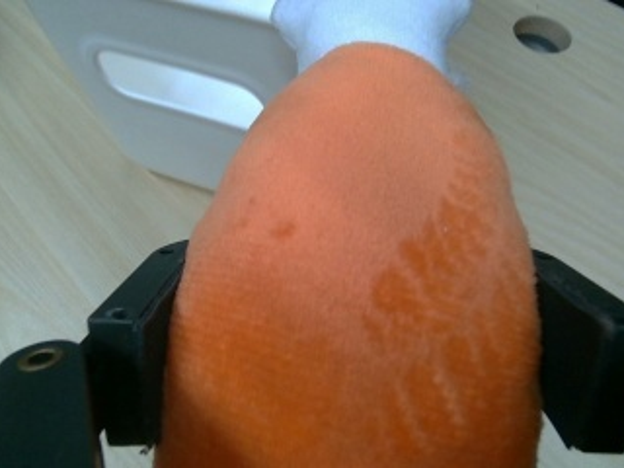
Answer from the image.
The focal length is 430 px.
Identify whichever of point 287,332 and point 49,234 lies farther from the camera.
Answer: point 49,234
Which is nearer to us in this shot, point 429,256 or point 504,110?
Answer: point 429,256
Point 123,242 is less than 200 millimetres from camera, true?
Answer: nope
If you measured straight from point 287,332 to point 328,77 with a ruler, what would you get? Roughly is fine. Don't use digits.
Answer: forty-nine millimetres
